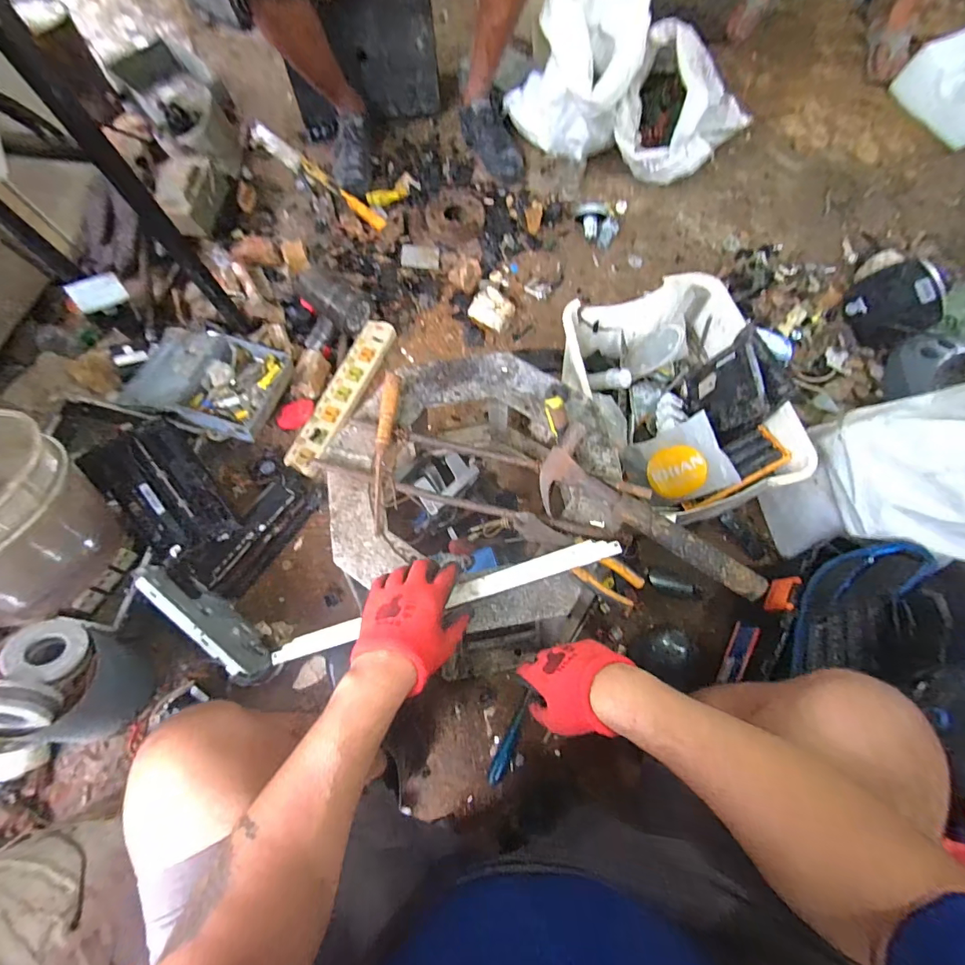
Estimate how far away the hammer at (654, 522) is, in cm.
56.2
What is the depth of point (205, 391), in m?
0.938
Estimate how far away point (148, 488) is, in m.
0.836
